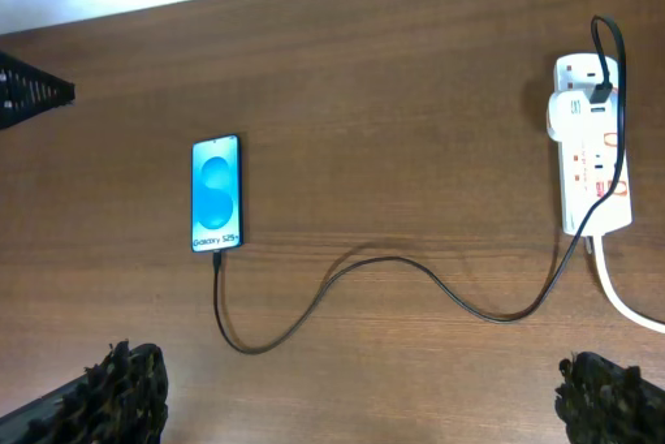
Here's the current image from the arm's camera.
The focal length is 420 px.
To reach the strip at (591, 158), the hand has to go right.
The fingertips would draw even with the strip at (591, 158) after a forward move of 14.6 inches.
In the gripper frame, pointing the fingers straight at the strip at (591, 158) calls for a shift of 9.3 inches to the right and 2.5 inches down.
